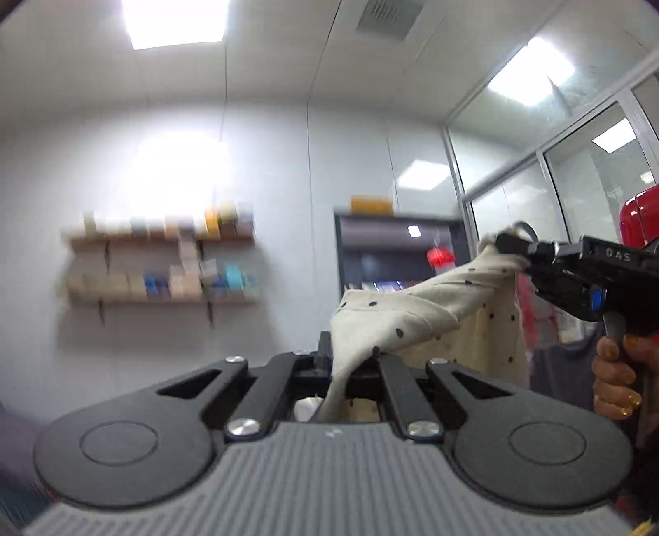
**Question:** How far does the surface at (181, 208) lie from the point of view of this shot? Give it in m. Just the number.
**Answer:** 1.642

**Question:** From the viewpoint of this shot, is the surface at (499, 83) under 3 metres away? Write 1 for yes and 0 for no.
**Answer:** 1

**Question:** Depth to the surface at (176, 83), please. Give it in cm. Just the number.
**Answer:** 161.7

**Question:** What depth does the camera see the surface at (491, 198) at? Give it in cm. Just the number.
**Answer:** 199.5

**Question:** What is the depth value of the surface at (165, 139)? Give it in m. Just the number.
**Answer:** 1.718

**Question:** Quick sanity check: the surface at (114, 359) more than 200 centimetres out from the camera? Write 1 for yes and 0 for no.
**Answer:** 0

